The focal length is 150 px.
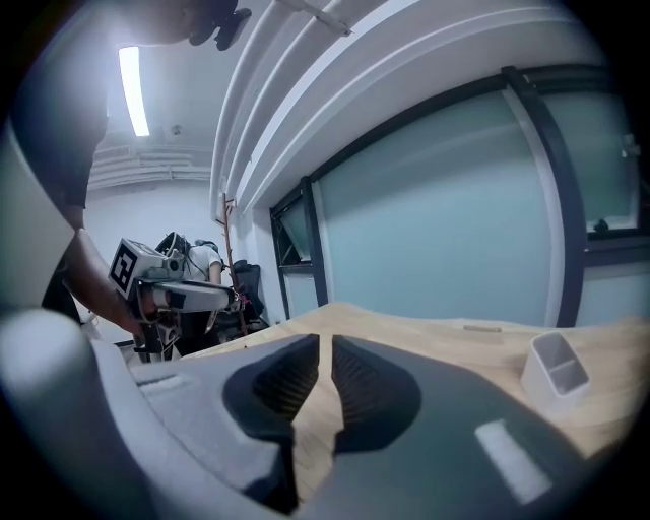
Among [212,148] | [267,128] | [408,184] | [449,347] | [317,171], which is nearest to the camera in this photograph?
[449,347]

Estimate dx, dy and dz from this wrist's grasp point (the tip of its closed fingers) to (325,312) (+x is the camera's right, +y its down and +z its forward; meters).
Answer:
(0.006, 0.215, 0.628)

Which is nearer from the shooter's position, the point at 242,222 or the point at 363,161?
the point at 363,161

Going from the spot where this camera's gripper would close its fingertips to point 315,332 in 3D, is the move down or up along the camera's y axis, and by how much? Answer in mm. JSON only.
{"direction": "down", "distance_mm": 226}

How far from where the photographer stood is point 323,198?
1.41m

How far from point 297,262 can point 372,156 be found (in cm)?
171.6

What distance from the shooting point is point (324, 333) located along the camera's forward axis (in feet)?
1.73

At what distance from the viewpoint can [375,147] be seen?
3.013ft

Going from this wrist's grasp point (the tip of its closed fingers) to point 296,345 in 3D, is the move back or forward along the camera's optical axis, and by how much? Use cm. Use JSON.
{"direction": "back", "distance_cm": 2.3}

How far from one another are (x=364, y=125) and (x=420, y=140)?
373mm

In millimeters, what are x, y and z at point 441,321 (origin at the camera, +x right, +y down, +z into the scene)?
(407, 222, 440)

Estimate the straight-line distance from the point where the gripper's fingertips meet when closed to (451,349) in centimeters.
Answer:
43.1

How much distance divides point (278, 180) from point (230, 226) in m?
1.65

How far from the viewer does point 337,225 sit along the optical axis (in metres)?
1.32

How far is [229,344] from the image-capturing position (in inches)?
18.89

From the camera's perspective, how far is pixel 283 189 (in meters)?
1.63

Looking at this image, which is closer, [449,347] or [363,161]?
[449,347]

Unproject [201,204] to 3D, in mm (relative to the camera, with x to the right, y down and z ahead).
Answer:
(-2250, -979, 2238)

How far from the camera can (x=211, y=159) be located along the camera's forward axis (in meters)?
2.17

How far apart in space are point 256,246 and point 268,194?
740 mm

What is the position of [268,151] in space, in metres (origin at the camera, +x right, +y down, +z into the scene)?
(-0.536, -1.004, 1.216)

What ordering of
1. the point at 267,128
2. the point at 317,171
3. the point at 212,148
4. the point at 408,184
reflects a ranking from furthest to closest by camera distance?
the point at 212,148, the point at 317,171, the point at 267,128, the point at 408,184

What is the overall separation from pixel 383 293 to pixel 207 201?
3.16 meters

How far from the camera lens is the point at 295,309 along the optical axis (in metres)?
2.16

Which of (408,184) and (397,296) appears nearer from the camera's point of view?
(408,184)

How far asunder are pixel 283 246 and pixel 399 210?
173.9 cm

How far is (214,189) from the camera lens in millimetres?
1599
